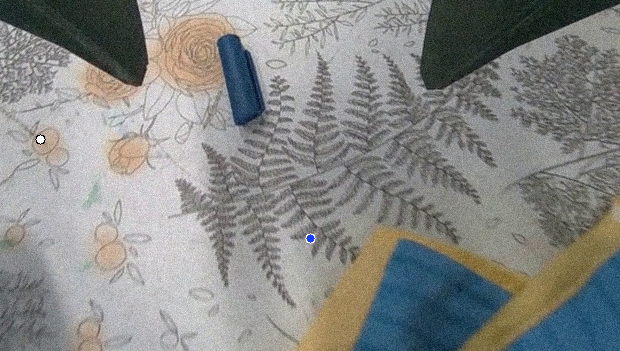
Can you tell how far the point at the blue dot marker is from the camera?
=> roughly 20.6cm
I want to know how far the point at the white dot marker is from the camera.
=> roughly 21.1cm
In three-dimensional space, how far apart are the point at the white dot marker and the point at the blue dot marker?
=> roughly 12.7cm
